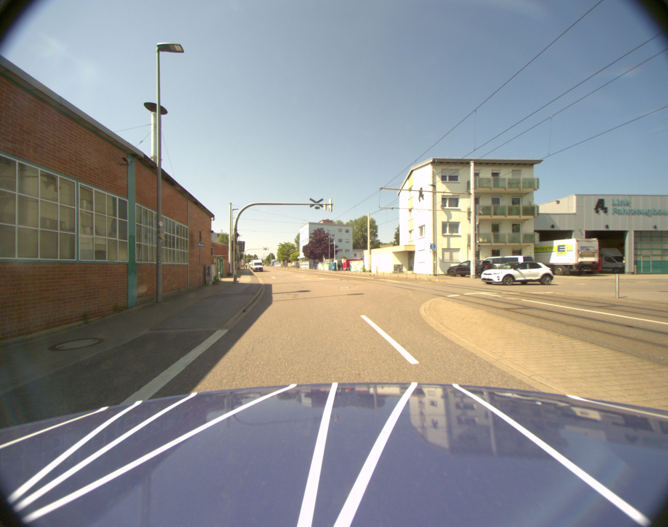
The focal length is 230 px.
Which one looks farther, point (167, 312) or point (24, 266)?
point (167, 312)

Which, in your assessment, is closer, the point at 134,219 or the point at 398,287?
the point at 134,219

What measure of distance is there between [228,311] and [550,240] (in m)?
35.4

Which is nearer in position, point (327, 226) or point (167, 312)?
point (167, 312)

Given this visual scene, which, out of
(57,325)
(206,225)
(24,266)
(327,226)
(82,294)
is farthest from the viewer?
(327,226)

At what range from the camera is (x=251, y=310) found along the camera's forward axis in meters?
8.52

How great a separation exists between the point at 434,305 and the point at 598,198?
31.0m

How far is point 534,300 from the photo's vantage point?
9489mm

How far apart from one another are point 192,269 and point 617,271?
44.3m

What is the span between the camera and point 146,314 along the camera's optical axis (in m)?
7.45

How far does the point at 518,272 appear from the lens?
14.7m

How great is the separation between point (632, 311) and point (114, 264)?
16.2 m

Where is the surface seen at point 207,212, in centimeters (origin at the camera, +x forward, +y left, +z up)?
(1565, 852, 355)

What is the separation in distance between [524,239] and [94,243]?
30.4 m

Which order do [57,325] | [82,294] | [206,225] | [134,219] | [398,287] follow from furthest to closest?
1. [206,225]
2. [398,287]
3. [134,219]
4. [82,294]
5. [57,325]

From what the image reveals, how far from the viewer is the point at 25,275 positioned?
15.6 ft

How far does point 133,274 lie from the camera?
769 centimetres

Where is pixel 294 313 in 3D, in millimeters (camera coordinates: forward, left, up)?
(7864, 1377, -1584)

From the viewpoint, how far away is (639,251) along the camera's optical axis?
84.0 feet

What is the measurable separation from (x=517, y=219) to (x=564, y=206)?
7.00 metres

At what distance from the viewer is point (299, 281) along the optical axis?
74.3 feet

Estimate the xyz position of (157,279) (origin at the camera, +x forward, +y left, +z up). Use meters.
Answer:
(8.33, 6.32, -0.46)

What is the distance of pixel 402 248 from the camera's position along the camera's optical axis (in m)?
28.5
